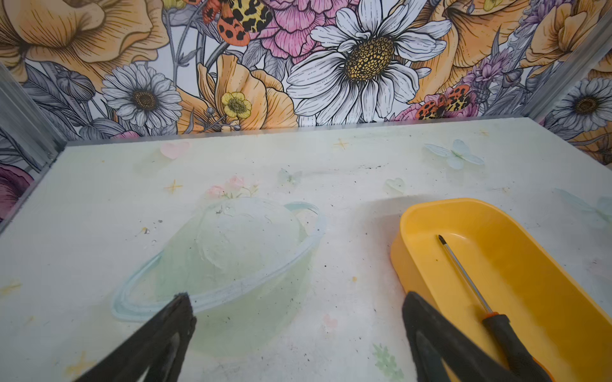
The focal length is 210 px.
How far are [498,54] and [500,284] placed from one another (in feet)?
1.64

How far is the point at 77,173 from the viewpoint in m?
0.36

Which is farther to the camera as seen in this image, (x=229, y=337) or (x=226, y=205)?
(x=226, y=205)

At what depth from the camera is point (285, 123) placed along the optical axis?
0.51 metres

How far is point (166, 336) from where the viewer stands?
0.08 meters

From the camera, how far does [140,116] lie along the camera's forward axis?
431 millimetres

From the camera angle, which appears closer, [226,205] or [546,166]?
[226,205]

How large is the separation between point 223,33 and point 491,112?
2.434ft

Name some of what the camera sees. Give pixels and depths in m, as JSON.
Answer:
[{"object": "ringed planet", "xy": [228, 251], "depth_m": 0.292}, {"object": "bin", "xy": [536, 264], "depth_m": 0.253}]

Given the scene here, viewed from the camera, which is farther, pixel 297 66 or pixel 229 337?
pixel 297 66

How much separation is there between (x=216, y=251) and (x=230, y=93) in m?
0.30

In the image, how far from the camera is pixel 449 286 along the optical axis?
27.7 cm

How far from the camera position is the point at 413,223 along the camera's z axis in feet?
0.97

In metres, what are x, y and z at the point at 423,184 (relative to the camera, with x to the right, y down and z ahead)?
(0.233, 0.000, 0.401)

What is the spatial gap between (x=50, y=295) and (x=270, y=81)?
0.43 meters

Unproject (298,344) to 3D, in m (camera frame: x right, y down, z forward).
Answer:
(-0.001, 0.160, 0.230)

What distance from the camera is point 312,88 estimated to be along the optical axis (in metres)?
0.46

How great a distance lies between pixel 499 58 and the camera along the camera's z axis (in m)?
0.51
